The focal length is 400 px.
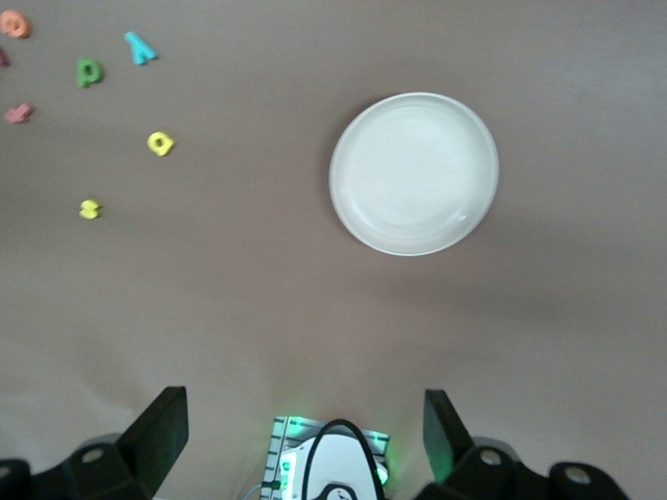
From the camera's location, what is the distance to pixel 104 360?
639 millimetres

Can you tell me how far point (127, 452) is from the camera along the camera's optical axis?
113 millimetres

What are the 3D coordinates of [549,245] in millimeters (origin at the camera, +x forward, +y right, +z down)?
(534, 284, -8)

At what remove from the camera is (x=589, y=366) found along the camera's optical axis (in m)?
0.605

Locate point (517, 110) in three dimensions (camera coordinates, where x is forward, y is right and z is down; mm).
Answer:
(472, 213, -166)

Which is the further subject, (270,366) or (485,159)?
(270,366)

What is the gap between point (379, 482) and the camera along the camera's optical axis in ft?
2.273

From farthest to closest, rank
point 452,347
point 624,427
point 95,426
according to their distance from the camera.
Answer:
1. point 95,426
2. point 624,427
3. point 452,347

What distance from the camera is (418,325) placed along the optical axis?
0.590 meters

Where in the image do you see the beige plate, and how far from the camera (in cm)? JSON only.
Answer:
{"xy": [414, 174], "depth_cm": 50.1}

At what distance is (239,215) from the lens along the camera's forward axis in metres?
0.535

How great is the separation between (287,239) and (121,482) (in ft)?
1.499

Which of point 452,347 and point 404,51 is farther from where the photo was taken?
point 452,347

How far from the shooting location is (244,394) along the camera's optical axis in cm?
65.5

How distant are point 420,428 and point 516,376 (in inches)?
7.02

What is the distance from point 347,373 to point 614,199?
0.440 metres

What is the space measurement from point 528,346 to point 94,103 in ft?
2.206

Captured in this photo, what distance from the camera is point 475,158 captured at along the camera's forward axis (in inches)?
19.09
